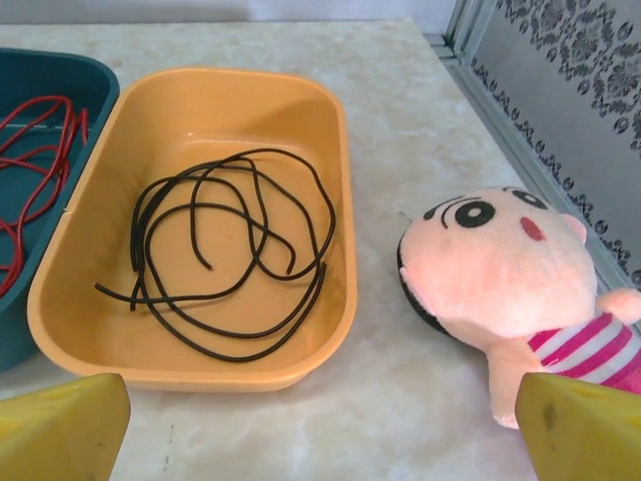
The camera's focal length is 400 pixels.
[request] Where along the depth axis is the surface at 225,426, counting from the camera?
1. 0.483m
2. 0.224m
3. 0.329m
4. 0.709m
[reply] 2
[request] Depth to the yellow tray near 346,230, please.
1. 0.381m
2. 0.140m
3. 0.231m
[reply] 3
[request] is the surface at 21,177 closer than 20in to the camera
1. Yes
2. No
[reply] 1
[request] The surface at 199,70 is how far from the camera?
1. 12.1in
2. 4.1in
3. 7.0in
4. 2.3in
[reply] 1
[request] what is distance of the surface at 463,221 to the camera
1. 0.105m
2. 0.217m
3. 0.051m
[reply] 2
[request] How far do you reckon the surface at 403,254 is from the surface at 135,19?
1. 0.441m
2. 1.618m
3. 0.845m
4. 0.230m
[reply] 1
